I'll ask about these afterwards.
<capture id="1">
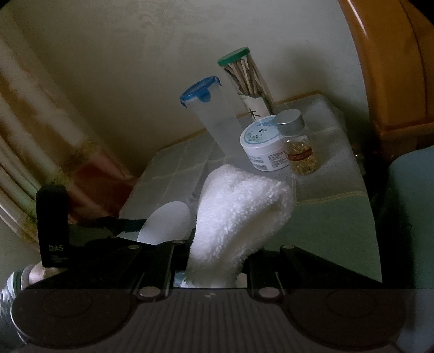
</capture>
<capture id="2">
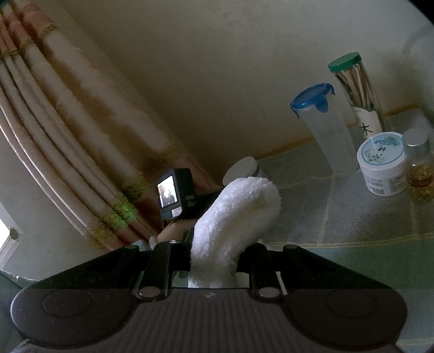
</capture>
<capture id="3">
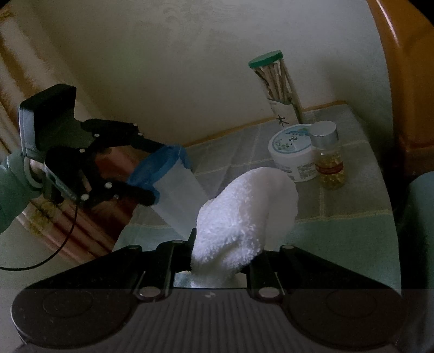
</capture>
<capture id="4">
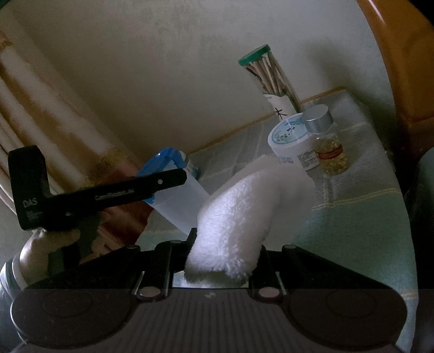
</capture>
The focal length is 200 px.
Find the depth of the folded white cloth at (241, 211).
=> 8.9 cm.
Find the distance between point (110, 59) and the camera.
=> 50.5 cm.
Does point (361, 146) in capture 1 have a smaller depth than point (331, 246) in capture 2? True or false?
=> False.
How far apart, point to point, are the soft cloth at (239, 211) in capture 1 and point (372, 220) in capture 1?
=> 20.0 cm.
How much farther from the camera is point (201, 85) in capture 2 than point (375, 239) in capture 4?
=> 42.1 cm.
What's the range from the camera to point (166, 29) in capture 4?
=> 40.9 cm.
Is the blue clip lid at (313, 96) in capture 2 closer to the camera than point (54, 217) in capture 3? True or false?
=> True.
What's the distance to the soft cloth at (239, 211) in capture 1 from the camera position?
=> 8.9 cm.
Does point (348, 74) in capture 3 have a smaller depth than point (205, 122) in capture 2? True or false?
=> True.
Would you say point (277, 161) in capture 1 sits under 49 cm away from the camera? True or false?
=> True.
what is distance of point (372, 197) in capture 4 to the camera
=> 19.2 cm.
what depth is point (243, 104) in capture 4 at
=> 52.2 cm.
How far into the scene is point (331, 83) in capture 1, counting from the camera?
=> 40.1 cm.
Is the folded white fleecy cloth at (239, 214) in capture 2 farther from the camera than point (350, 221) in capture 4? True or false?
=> False.
